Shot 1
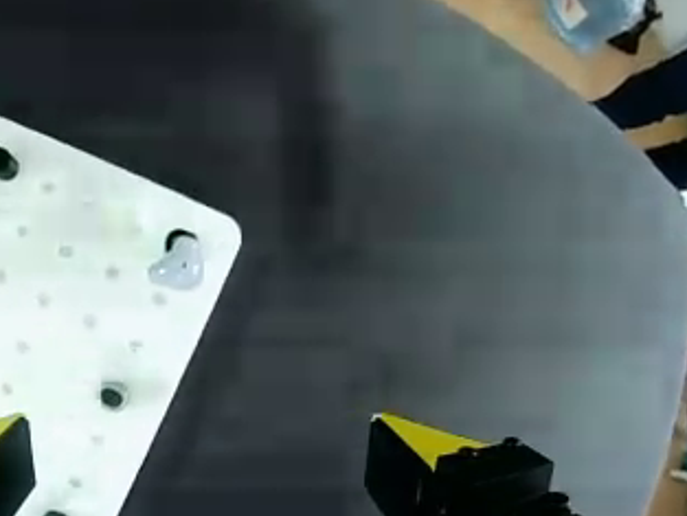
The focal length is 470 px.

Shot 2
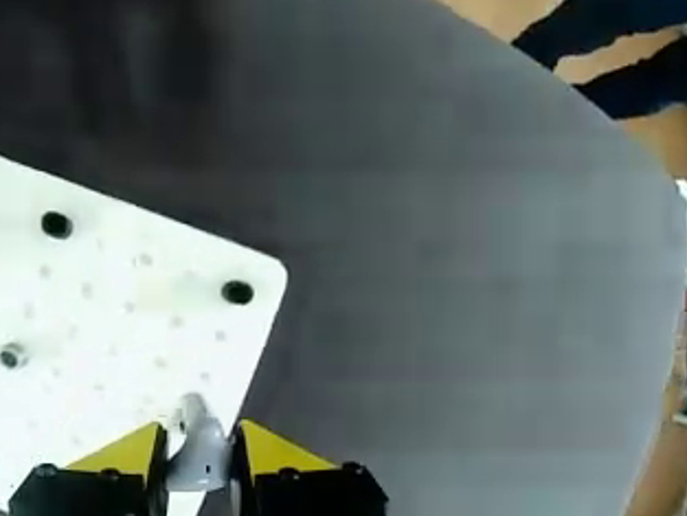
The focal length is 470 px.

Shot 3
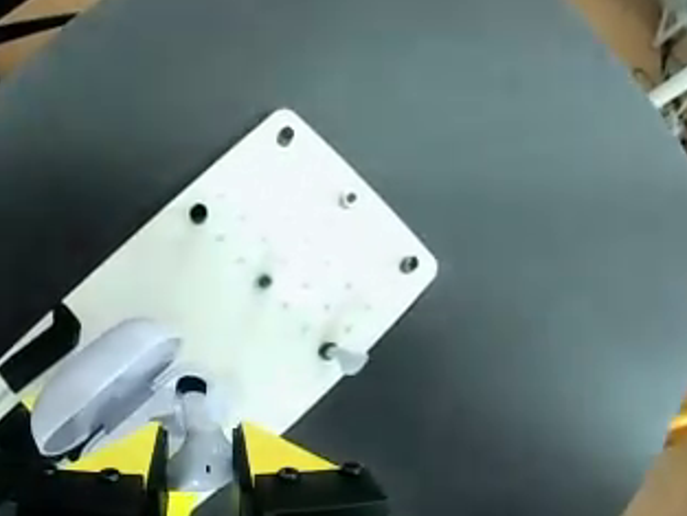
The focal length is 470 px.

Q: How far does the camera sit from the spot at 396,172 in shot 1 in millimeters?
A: 218 mm
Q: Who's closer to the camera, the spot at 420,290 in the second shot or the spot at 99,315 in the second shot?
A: the spot at 99,315 in the second shot
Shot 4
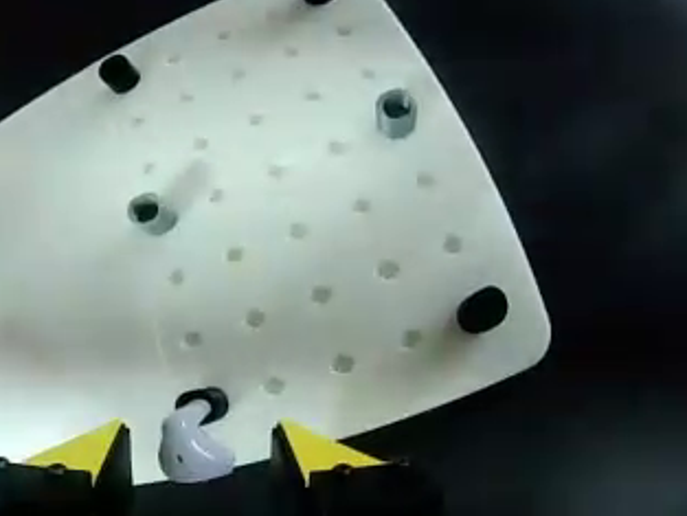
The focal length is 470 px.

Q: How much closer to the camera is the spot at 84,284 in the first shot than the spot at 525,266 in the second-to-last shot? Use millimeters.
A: 204 mm
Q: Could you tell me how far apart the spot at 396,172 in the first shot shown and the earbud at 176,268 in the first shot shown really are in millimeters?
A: 120 mm
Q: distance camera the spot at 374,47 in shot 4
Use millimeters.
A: 146 mm
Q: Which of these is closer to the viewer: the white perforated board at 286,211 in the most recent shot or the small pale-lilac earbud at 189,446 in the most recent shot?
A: the small pale-lilac earbud
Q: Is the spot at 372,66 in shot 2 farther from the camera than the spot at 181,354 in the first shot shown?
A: yep
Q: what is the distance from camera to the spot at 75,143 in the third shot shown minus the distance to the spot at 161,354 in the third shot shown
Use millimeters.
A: 170 mm
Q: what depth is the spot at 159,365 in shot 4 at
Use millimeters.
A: 129 mm
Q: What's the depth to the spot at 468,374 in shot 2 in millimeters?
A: 246 mm
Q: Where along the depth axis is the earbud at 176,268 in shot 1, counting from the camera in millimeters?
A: 137 mm
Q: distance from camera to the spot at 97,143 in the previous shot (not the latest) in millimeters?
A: 286 mm
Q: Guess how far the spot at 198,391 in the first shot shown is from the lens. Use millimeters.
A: 170 mm
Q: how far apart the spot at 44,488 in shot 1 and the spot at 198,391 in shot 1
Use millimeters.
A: 74 mm
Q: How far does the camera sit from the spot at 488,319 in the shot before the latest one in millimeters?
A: 341 mm
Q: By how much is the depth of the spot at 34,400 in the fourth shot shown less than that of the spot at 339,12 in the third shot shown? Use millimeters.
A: 226 mm
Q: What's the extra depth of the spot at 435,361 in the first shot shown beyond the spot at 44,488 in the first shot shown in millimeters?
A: 76 mm
